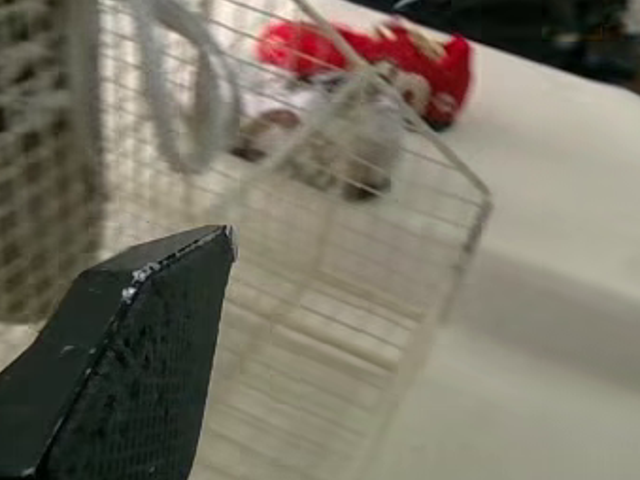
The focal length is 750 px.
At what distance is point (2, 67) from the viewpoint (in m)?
0.221

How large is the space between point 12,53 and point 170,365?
0.554ft

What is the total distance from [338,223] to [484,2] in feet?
0.504

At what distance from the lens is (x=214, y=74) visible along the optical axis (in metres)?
0.225

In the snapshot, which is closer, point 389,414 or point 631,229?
point 389,414

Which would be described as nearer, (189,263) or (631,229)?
(189,263)

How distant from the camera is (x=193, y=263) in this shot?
90 millimetres

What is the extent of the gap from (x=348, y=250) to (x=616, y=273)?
7.02 inches

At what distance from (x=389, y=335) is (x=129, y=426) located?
1.044ft

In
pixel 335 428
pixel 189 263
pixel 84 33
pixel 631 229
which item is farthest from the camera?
pixel 631 229

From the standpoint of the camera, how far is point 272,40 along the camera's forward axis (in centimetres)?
55.5

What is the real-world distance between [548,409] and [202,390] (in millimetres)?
307

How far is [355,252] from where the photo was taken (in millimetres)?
429

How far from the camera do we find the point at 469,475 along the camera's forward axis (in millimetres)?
326

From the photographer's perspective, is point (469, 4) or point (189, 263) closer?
point (189, 263)

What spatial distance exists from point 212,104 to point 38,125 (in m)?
0.054

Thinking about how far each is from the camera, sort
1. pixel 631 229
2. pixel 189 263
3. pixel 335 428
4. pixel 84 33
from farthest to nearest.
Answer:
pixel 631 229 → pixel 335 428 → pixel 84 33 → pixel 189 263

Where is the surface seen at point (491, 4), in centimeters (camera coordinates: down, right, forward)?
(-12.1, 8.8, 36.8)

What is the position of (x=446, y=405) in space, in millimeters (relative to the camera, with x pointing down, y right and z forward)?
(78, 61, 354)

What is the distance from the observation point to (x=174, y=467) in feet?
0.273

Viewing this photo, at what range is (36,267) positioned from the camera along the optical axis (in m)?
0.274

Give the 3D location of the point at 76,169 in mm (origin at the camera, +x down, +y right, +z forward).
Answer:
(-24, -79, 254)

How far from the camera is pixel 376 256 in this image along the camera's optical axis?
1.408 feet
